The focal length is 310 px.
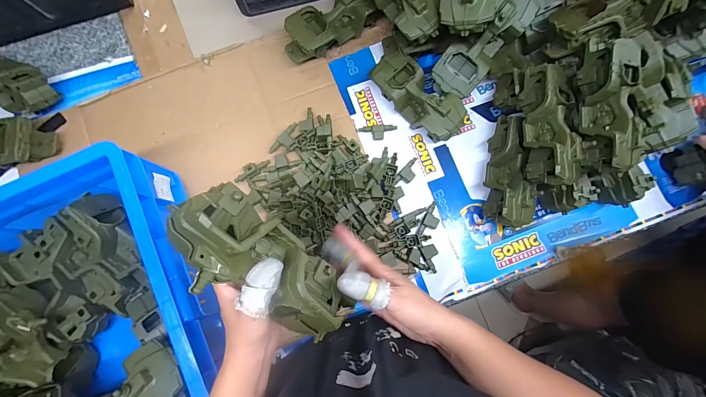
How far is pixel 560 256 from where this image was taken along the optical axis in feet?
1.717

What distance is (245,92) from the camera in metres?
0.579

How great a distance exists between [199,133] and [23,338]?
1.217ft

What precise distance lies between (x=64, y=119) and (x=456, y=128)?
70.0 centimetres

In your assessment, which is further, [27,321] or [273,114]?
[273,114]

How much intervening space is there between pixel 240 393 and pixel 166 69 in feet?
1.873

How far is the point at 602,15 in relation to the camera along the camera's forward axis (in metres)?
0.429

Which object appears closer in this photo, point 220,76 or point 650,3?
point 650,3

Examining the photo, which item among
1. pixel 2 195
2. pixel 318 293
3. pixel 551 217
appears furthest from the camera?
pixel 551 217

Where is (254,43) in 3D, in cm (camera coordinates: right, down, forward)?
(-18.1, -28.6, 57.6)

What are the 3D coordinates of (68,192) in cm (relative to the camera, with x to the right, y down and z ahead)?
(-41.2, -0.9, 45.2)

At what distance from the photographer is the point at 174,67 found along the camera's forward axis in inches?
23.06

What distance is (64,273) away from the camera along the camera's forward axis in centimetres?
45.8

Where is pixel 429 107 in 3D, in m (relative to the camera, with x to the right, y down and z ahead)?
(0.127, -0.152, 0.520)

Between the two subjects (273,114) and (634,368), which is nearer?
(273,114)

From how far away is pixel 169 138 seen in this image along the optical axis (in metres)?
0.560

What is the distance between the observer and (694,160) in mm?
499

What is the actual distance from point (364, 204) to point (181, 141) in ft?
1.152

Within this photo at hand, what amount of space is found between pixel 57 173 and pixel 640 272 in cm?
167.9

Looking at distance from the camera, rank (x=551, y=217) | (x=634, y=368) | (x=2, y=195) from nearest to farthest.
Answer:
(x=2, y=195) < (x=551, y=217) < (x=634, y=368)

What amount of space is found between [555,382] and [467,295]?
228 mm

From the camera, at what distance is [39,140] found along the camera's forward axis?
0.527 m

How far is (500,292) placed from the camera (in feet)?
3.779
